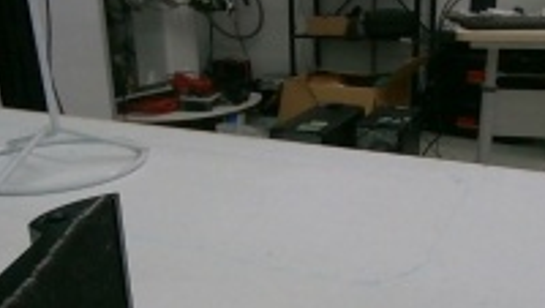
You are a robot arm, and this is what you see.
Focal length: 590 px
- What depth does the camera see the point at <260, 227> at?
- 35.8 centimetres
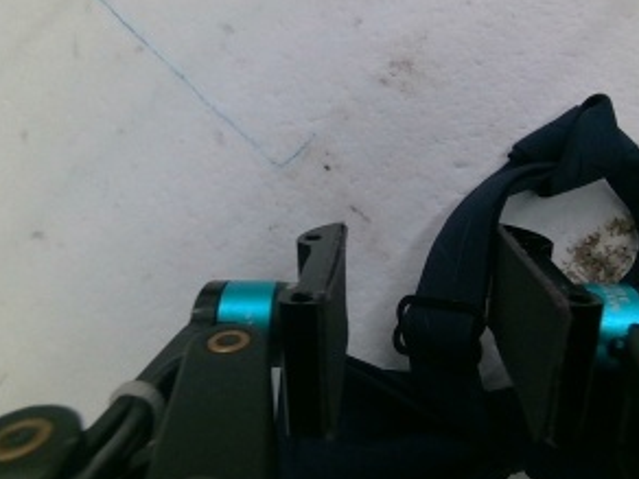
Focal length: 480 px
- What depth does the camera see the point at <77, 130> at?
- 15.2 centimetres
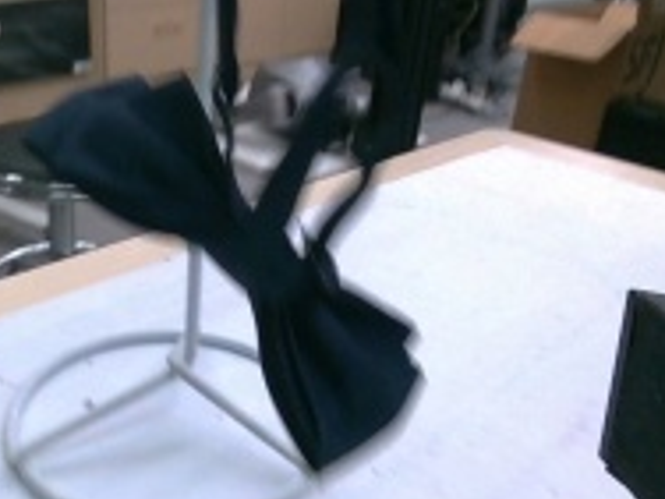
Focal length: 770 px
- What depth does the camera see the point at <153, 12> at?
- 303.4 centimetres
